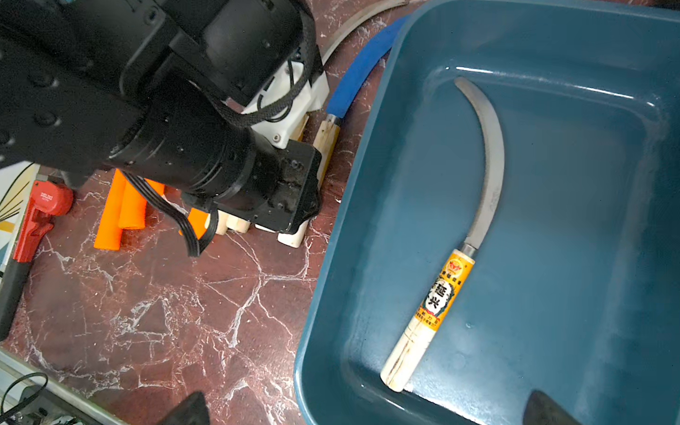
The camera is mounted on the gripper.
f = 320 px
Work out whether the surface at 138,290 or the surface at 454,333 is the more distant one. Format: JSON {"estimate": "surface at 138,290"}
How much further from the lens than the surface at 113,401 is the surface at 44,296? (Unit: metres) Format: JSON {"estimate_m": 0.064}
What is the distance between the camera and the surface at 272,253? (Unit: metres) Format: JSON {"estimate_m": 0.354}
